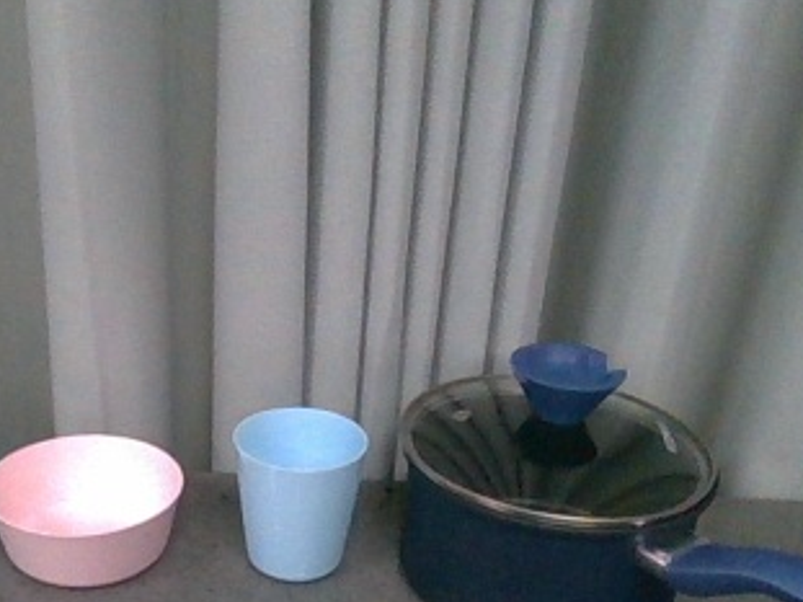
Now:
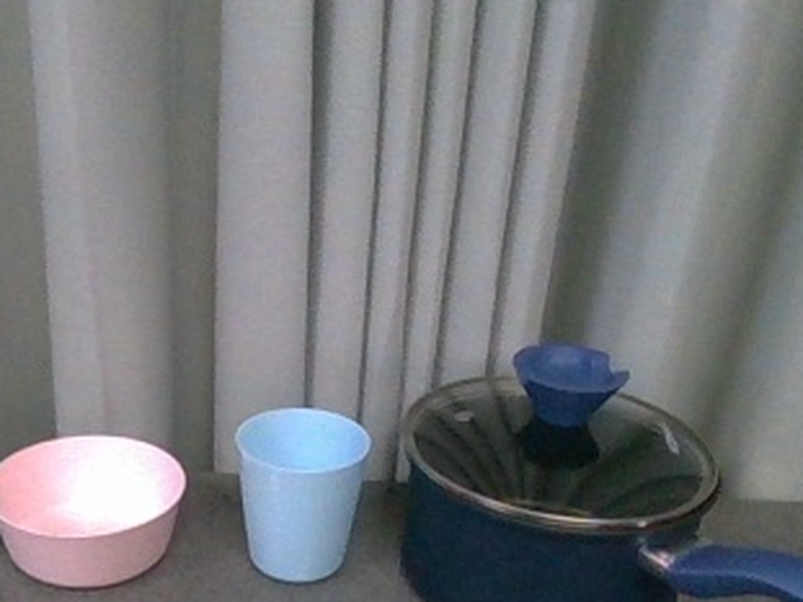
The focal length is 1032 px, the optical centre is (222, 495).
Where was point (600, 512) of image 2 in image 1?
[597, 511]
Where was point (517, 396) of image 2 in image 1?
[515, 395]
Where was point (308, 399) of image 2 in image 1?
[306, 398]
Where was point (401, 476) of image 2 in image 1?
[399, 475]
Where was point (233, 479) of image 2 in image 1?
[231, 478]
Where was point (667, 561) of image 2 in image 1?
[664, 560]
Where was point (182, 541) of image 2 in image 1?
[180, 540]
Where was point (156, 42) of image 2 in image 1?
[153, 41]
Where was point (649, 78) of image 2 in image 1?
[646, 77]
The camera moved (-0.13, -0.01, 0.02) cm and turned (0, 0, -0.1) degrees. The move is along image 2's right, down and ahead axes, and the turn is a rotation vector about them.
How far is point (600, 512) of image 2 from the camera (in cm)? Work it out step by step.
Same point in image 1: (597, 511)
Lens distortion: small
With the camera's turn undone = (597, 511) rotated by (0, 0, 0.1) degrees = (597, 512)
Shift in x = 597 - 600 = -3 px, too small to triangulate
Depth ≈ 51.0 cm
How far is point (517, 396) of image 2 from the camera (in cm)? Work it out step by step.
Same point in image 1: (515, 395)
Lens distortion: small
With the camera's turn undone = (515, 395) rotated by (0, 0, 0.1) degrees = (515, 396)
Shift in x = 515 - 517 = -2 px, too small to triangulate
Depth ≈ 62.1 cm
